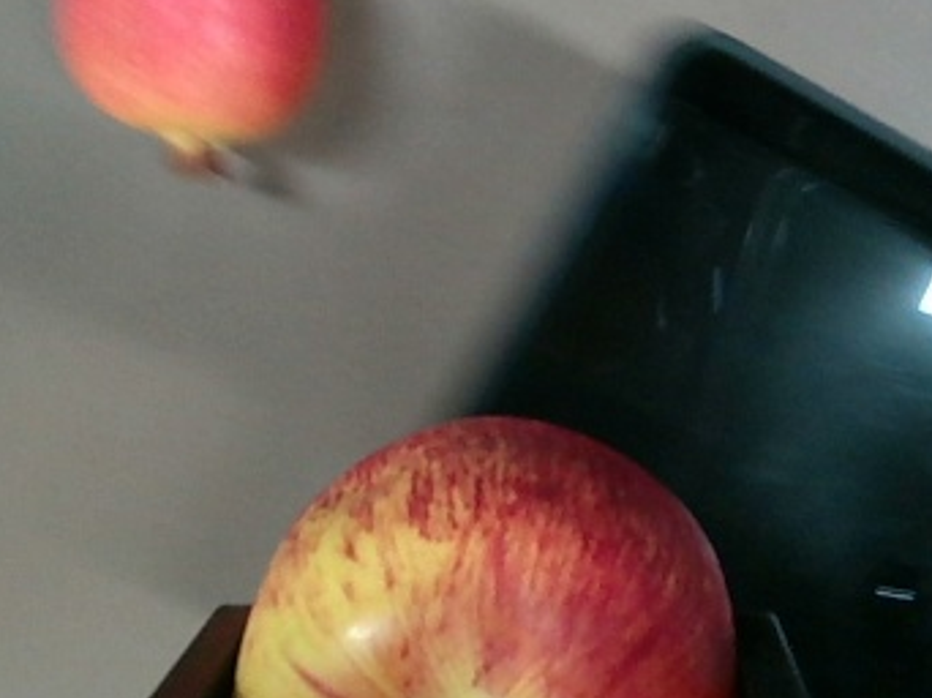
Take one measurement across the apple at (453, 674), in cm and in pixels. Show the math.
Actual size ≈ 6.6 cm
Edge pixels: (235, 674), (734, 674)
Size in pixels = 734 - 235 = 499 px
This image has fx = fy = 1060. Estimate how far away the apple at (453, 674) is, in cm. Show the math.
Distance = focal length * actual size / size in pixels = 1060 * 6.6 / 499 = 14.0 cm
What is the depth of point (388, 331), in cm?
38.4
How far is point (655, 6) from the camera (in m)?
0.355
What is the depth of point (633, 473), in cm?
15.9
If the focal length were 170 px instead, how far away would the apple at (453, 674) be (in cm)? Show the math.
Distance = focal length * actual size / size in pixels = 170 * 6.6 / 499 = 2.2 cm
